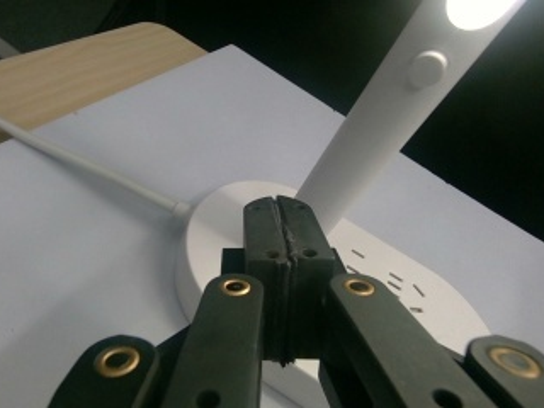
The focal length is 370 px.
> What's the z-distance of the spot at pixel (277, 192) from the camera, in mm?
217 millimetres.
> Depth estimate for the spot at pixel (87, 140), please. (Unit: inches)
9.1 inches.
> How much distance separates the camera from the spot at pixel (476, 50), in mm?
105 millimetres.
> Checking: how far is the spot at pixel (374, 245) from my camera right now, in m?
0.218 metres.
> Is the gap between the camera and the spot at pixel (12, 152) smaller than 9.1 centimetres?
No.
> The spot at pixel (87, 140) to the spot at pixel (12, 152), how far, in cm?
4.3 centimetres.
